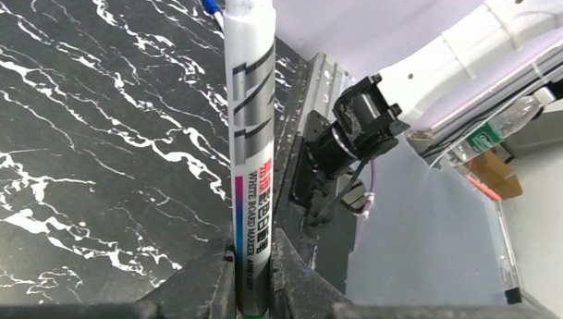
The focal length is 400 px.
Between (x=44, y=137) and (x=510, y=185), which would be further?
(x=510, y=185)

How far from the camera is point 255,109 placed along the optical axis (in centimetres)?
8.1

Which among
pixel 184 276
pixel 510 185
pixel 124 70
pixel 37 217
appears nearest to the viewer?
pixel 184 276

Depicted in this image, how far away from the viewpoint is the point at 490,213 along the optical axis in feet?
2.994

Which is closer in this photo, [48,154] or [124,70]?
[48,154]

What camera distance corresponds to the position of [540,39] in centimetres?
71.8

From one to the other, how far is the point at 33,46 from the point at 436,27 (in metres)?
0.628

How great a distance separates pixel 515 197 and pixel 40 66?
2.943m

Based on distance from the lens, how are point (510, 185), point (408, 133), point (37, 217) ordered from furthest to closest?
point (510, 185) > point (408, 133) > point (37, 217)

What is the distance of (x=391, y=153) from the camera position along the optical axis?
0.761 meters

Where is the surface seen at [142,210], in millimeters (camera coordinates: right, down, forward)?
(-132, 48, 371)

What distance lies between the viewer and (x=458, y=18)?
2.329ft

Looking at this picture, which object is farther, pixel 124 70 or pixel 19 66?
pixel 124 70

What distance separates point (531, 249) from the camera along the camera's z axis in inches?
95.41

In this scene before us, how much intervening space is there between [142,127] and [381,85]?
280 millimetres

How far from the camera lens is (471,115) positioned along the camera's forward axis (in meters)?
0.795

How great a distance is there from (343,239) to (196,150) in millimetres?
229

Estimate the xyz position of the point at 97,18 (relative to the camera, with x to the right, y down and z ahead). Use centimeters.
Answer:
(-22.0, -16.9, 47.3)

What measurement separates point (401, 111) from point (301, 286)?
0.422 metres

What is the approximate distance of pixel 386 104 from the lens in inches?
19.28

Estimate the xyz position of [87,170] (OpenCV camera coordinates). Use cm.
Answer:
(-17.9, 1.0, 35.7)

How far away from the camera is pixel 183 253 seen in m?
0.373

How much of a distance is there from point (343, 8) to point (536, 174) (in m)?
2.518
